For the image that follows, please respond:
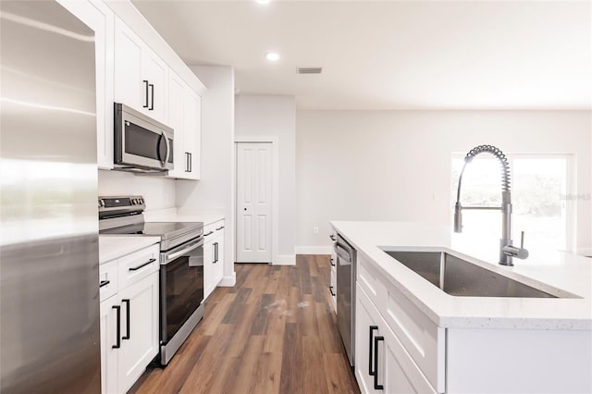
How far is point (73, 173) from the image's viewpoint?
928 mm

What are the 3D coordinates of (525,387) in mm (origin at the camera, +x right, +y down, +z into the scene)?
(510, 424, 717)

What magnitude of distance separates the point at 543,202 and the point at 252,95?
5763 millimetres

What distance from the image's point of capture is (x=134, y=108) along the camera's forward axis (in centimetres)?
230

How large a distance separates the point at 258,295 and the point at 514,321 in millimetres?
3125

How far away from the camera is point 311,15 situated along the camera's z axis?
2805 mm

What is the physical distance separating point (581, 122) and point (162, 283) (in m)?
7.62

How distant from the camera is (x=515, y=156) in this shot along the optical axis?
6.16 meters

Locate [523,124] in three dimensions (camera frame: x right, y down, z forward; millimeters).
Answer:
(4268, -1365, 6074)

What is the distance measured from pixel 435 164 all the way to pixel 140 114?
17.5ft

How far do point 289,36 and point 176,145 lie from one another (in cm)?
155

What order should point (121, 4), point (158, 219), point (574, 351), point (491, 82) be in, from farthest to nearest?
point (491, 82)
point (158, 219)
point (121, 4)
point (574, 351)

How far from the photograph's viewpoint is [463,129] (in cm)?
608

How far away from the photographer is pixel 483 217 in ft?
20.6

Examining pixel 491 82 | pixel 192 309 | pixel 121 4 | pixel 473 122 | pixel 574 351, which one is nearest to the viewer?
pixel 574 351

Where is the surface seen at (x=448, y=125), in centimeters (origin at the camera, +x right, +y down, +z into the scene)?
(287, -135, 610)

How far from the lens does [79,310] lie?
972mm

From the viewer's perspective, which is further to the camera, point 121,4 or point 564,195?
point 564,195

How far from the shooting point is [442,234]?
82.9 inches

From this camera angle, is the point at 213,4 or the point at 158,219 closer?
the point at 213,4

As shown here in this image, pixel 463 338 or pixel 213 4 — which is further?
pixel 213 4

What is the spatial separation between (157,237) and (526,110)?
6827 millimetres

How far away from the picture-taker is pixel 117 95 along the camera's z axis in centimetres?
207
